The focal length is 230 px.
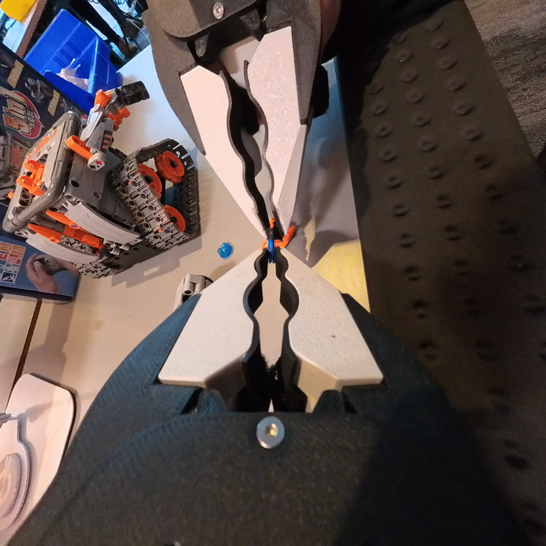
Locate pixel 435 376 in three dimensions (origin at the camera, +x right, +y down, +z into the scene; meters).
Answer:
(0.085, 0.054, 0.120)

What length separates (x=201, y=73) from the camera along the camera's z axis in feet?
0.406

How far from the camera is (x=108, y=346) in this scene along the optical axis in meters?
0.275

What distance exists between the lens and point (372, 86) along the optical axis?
0.183 metres

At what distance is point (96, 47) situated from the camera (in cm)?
45.4

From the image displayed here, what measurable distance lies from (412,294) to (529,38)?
1.437 m

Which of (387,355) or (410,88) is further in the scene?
(410,88)

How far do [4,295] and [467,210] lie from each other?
47.3 cm

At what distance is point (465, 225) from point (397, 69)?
0.139m

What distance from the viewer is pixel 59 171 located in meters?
0.177

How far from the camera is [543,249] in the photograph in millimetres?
117

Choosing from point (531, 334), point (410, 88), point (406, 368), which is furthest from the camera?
point (410, 88)

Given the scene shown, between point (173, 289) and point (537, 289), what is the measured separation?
279 millimetres

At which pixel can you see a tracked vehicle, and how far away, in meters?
[97,204], 0.197 meters

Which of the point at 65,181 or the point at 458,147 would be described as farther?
the point at 65,181

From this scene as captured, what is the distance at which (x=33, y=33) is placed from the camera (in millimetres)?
1580

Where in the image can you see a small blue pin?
(271, 251)

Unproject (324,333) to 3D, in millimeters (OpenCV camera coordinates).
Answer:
(17, 20, 77)

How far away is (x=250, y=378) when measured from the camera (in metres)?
0.074
